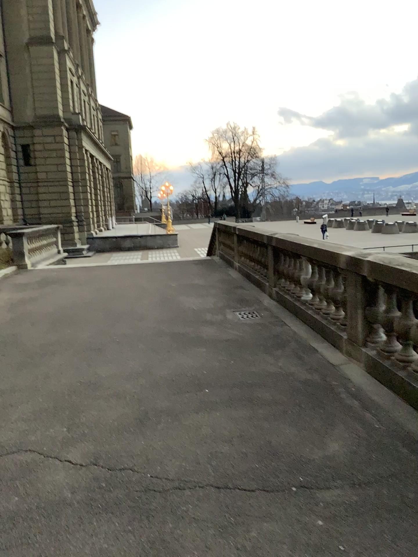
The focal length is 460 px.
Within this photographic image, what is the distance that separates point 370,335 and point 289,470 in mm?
2000

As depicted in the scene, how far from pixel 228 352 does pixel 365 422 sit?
180 cm

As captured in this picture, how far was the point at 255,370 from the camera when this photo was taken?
439 cm

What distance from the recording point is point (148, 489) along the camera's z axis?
8.41 feet

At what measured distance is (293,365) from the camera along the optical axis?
4512mm

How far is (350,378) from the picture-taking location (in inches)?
164

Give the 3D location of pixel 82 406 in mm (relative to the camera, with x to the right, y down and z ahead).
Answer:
(-980, 1052, 3623)

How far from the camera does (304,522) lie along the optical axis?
2316 mm

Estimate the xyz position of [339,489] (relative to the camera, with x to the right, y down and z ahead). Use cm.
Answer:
(73, 121, 259)

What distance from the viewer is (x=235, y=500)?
2.48 m

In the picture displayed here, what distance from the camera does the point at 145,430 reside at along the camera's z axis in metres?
3.22

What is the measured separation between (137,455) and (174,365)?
5.27 feet

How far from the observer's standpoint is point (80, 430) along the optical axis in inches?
127

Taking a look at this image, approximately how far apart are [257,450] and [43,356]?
272 cm

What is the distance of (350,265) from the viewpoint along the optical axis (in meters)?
4.34

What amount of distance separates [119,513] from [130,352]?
256cm

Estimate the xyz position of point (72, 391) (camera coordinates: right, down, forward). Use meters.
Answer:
(-1.15, 1.01, 3.92)
